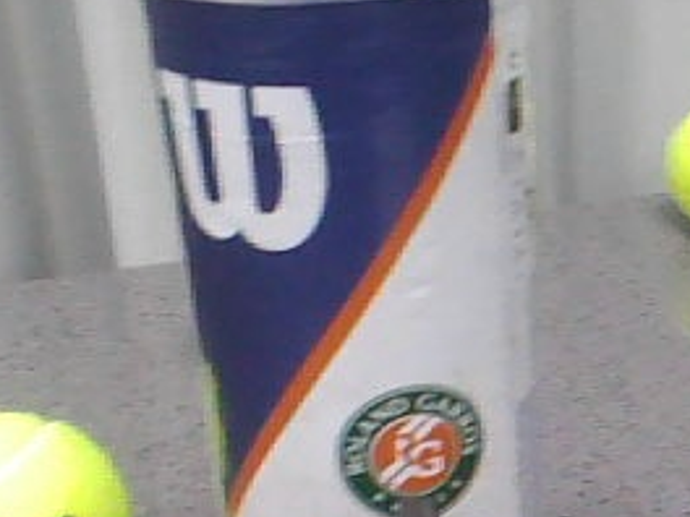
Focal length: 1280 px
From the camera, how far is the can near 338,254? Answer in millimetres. About 227 millimeters
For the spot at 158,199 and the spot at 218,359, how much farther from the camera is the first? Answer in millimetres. About 391 millimeters
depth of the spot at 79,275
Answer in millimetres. About 649 millimeters
